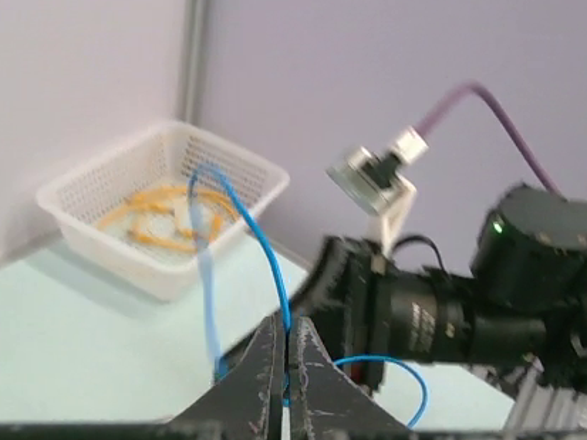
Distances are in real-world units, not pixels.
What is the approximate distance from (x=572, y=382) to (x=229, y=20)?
0.77 meters

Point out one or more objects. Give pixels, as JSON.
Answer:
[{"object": "blue cable", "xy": [266, 247]}]

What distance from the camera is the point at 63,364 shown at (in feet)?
2.27

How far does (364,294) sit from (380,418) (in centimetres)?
24.0

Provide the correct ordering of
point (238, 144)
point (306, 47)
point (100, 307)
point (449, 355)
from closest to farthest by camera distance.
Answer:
point (449, 355) < point (100, 307) < point (306, 47) < point (238, 144)

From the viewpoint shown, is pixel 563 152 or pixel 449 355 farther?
pixel 563 152

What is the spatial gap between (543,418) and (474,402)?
108 mm

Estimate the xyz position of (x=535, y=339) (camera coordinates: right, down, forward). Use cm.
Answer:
(15.2, 7.5, 34.2)

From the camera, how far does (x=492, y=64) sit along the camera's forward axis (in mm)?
725

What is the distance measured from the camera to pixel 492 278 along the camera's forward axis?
1.049 ft

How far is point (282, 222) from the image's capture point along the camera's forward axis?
102.6 centimetres

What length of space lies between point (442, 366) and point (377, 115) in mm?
392

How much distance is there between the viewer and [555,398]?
32.34 inches

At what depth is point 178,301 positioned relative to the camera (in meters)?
0.82

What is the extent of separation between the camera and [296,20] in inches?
33.71

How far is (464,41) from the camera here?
0.73 m

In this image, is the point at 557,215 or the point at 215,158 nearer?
the point at 557,215

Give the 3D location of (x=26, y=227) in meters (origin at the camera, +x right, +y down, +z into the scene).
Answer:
(-0.409, 0.013, 0.848)
